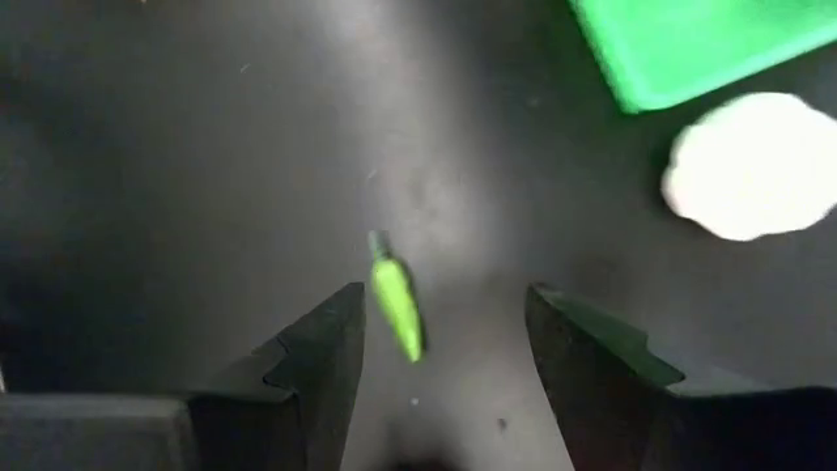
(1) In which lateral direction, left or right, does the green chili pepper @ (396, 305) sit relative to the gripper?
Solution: That's left.
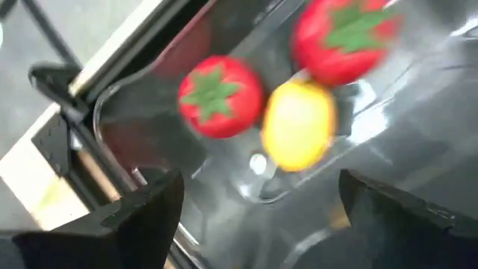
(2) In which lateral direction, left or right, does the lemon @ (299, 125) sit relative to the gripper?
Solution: That's right.
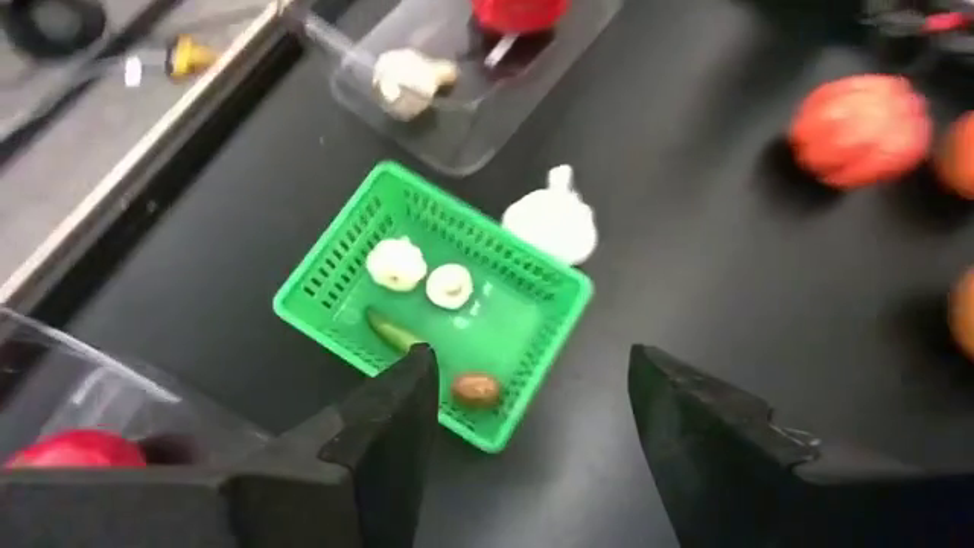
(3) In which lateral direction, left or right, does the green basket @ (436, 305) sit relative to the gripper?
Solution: That's left.
